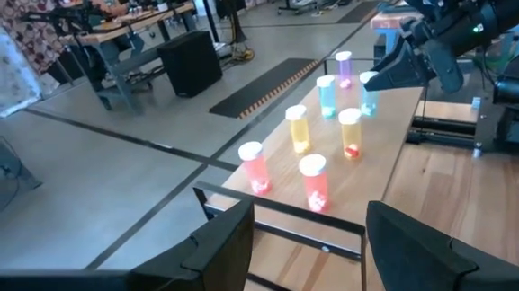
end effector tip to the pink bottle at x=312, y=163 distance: 18 centimeters
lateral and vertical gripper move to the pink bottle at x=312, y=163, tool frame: right by 1 centimeter, then down by 4 centimeters
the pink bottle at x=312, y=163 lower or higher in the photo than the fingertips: higher
